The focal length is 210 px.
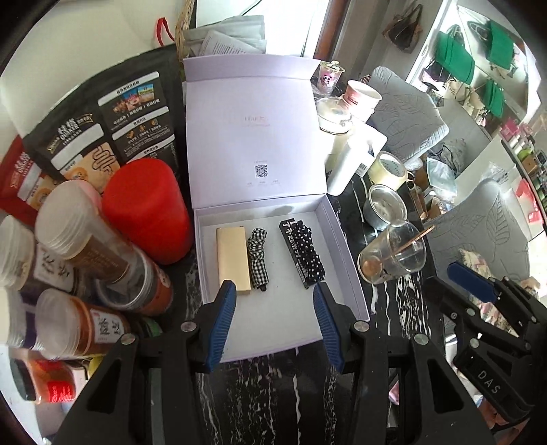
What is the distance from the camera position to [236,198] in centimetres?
31.5

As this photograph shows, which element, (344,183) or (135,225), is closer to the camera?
(135,225)

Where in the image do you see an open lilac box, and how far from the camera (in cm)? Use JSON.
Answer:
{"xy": [345, 260], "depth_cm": 31.9}

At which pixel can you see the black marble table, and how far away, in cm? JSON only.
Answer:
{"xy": [274, 394], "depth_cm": 24.9}

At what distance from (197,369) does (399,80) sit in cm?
93.0

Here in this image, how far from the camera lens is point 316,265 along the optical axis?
306 millimetres

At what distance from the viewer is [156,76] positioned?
0.182 meters

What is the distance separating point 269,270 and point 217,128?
240mm

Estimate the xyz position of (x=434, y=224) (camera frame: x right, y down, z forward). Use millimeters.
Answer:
(522, -23, 528)

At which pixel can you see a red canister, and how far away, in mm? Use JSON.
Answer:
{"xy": [147, 209], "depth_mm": 198}

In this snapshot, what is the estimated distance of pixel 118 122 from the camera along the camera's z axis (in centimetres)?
18.8

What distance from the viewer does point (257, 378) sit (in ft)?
0.849

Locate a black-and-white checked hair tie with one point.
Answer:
[258,257]

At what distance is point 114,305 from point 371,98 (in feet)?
1.890

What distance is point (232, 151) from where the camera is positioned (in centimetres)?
30.2

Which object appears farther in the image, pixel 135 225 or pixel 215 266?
pixel 215 266

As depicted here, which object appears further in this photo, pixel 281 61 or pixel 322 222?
pixel 322 222

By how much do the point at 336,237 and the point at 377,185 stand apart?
0.530ft

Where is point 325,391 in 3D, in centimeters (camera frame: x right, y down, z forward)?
(8.4, 25.4, 25.8)

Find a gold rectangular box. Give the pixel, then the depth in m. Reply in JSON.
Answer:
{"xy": [232, 258], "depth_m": 0.295}

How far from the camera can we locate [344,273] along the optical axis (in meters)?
0.325

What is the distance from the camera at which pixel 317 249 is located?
36.3cm

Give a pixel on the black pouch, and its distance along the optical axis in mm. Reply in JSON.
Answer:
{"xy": [120, 116], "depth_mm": 185}
